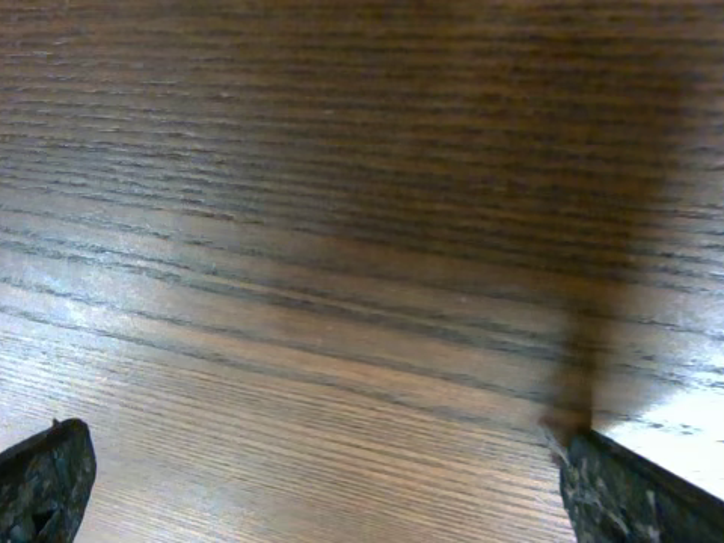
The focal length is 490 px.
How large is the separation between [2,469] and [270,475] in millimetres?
72

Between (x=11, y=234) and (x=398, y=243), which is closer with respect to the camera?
(x=398, y=243)

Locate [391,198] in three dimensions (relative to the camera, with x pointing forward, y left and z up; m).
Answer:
(0.087, -0.005, 0.013)

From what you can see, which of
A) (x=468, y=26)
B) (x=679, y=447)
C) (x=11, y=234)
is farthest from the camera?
(x=11, y=234)

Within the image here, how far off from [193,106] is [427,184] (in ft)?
0.15

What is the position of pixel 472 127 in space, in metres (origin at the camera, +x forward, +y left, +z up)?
(0.078, -0.017, 0.023)

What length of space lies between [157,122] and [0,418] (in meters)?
0.13

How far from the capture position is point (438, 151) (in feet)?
0.27

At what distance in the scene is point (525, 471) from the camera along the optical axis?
0.10 m

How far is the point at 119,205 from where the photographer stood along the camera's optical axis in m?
0.10

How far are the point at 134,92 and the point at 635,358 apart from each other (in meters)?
0.10

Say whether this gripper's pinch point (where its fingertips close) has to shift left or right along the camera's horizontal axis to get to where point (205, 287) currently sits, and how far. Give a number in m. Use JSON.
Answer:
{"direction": "left", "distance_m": 0.028}

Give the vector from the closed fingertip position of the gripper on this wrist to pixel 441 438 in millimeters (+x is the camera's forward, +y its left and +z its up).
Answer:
(13, -23, -2)

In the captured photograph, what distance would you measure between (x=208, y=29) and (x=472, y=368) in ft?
0.26

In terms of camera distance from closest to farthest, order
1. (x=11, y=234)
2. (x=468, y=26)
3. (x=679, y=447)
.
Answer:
(x=468, y=26), (x=679, y=447), (x=11, y=234)

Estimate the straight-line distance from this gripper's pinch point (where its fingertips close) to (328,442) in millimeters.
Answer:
23

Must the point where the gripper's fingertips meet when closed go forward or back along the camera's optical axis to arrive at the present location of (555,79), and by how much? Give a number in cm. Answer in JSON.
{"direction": "back", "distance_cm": 2.2}

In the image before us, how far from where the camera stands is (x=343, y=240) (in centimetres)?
9.3

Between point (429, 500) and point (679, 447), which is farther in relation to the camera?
point (429, 500)

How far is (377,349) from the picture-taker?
10.2 cm

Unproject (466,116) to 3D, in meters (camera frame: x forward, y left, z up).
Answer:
(0.078, -0.016, 0.024)

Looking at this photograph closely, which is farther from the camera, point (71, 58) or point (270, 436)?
point (270, 436)

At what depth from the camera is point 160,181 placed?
98mm

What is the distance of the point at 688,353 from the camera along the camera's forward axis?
0.280ft

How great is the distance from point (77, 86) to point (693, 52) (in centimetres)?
10.4

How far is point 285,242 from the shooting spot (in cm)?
9.6

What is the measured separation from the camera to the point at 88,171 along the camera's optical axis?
3.99 inches
